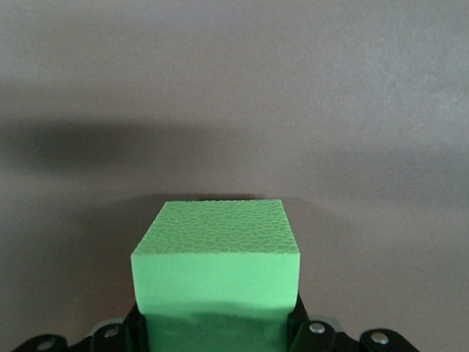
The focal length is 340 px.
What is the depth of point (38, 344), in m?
0.103
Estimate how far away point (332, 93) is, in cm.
18.5
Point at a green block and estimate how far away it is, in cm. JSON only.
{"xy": [216, 263], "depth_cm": 11.1}
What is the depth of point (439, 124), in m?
0.185
